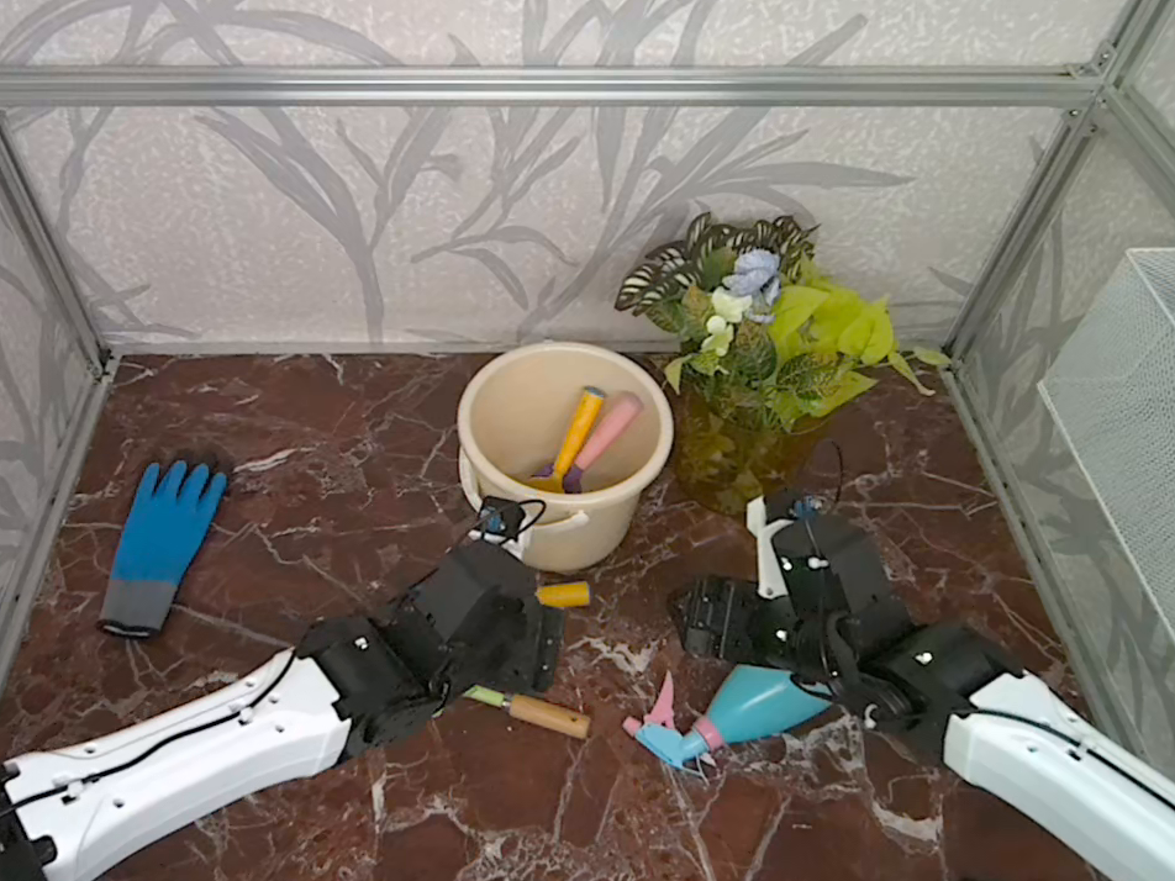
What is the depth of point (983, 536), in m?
1.052
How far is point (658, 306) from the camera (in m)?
0.993
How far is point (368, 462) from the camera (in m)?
1.118
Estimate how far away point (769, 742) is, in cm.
88.7
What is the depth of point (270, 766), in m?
0.517
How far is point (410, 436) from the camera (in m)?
1.148
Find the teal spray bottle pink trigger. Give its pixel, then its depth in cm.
(755, 700), 85.6 cm
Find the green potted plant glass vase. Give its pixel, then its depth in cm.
(768, 346), 93.8 cm
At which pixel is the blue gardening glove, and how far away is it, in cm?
(166, 522), 104.5 cm
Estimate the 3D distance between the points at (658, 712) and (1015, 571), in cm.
45.8
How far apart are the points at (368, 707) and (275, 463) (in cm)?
61.5
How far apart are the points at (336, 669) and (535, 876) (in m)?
0.381
